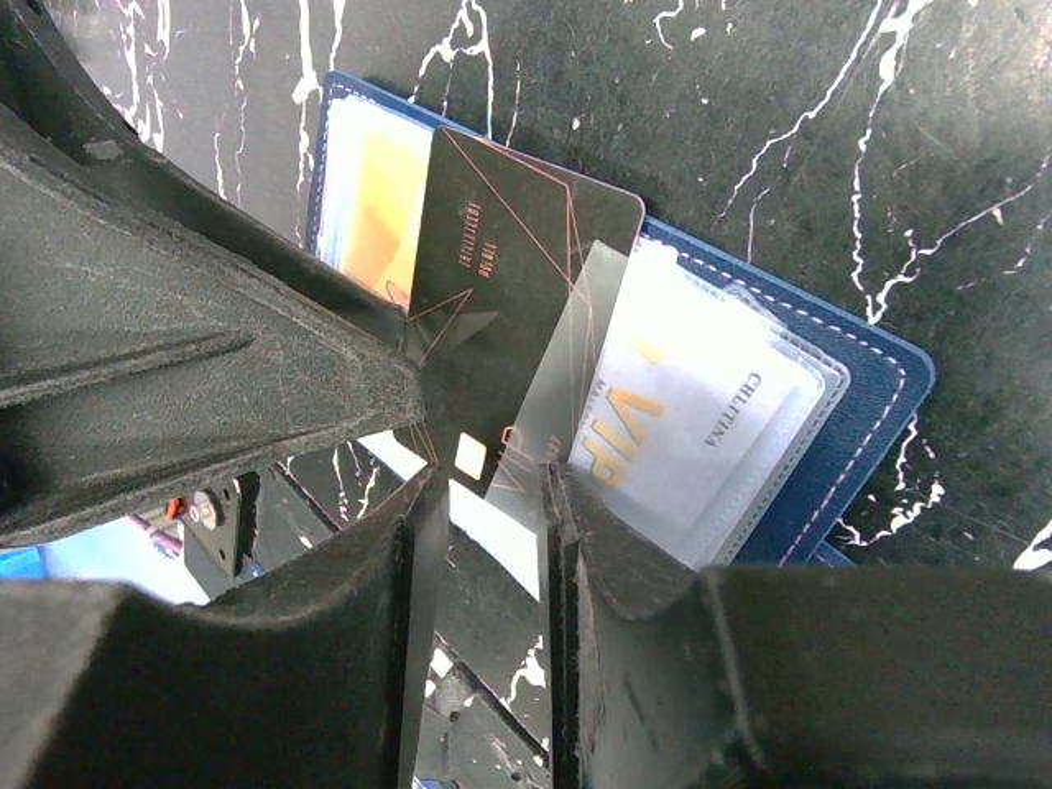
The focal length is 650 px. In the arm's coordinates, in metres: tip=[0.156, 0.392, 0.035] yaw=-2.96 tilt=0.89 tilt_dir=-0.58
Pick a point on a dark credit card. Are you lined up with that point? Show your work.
Dark credit card: pixel (510, 280)
Spot straight below the gripper: (517, 461)
Error right in the image ~ -0.002 m
Error up in the image ~ 0.043 m
Image right, in the arm's axes = (cos(yaw), sin(yaw)) = (cos(-2.96), sin(-2.96)) = (-0.984, -0.181)
Image up, in the arm's axes = (-sin(yaw), cos(yaw)) = (0.181, -0.984)
Move = error right * image right + error up * image up = -0.002 * (-0.984, -0.181) + 0.043 * (0.181, -0.984) = (0.010, -0.042) m
Goal = tip + move = (0.156, 0.392) + (0.010, -0.042) = (0.166, 0.350) m
Length of the move = sqrt(0.010**2 + (-0.042)**2) = 0.043 m
Lined up (within 0.02 m)? 0.043 >= 0.02, so no
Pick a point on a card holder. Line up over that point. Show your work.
Card holder: pixel (863, 411)
Spot straight below the gripper: (517, 461)
Error right in the image ~ 0.071 m
Error up in the image ~ 0.027 m
Image right, in the arm's axes = (cos(yaw), sin(yaw)) = (cos(-2.96), sin(-2.96)) = (-0.984, -0.181)
Image up, in the arm's axes = (-sin(yaw), cos(yaw)) = (0.181, -0.984)
Move = error right * image right + error up * image up = 0.071 * (-0.984, -0.181) + 0.027 * (0.181, -0.984) = (-0.065, -0.039) m
Goal = tip + move = (0.156, 0.392) + (-0.065, -0.039) = (0.091, 0.353) m
Length of the move = sqrt((-0.065)**2 + (-0.039)**2) = 0.076 m
Lined up to begin with (within 0.02 m)? 0.076 >= 0.02, so no
